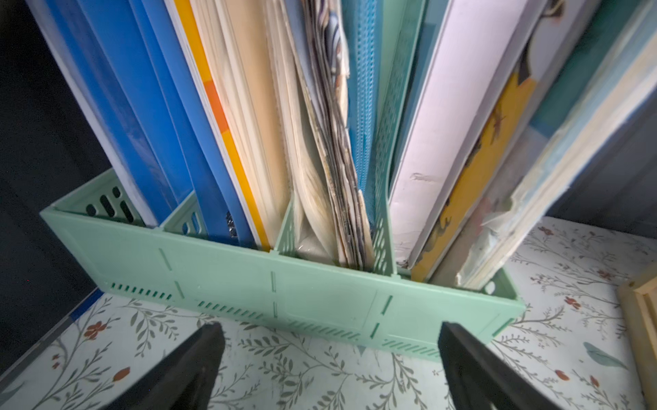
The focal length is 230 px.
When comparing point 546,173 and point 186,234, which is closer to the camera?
point 546,173

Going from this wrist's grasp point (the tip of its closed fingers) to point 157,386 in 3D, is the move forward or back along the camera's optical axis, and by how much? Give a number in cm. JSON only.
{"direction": "back", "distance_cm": 3.2}

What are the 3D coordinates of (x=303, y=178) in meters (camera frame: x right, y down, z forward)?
(-0.017, -0.017, 0.160)

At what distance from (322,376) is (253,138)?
0.176 m

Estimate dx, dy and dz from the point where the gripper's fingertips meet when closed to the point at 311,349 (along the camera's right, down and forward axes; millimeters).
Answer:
(-14, 63, 98)

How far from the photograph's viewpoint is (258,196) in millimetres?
179

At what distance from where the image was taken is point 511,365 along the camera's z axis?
20.3 centimetres

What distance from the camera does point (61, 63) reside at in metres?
0.119

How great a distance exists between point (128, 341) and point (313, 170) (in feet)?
0.648

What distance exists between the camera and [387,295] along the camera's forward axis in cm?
15.1

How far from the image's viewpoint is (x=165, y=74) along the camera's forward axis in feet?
0.429

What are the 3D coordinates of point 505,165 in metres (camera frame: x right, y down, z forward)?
(0.103, -0.021, 0.134)

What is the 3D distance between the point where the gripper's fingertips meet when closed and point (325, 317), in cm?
9.0

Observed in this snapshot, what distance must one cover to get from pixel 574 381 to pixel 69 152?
1.571ft

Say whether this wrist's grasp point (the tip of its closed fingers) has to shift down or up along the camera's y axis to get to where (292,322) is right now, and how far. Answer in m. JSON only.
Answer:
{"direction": "down", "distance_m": 0.041}

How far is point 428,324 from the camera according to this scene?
16.5cm

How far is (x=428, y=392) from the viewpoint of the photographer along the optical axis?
7.13 inches

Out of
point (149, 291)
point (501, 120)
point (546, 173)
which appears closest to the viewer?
point (546, 173)

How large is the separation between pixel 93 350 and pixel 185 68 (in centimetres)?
21.1

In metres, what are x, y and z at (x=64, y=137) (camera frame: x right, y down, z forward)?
(-0.227, -0.055, 0.199)

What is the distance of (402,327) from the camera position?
17.1 cm

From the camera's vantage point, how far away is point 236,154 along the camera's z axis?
0.159 metres

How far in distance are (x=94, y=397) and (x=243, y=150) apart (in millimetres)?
191

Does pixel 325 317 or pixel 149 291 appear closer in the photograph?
pixel 325 317

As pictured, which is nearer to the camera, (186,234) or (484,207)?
(484,207)

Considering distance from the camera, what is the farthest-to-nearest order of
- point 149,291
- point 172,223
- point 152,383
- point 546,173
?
point 149,291 > point 172,223 > point 546,173 > point 152,383

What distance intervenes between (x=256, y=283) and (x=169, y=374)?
9.8 cm
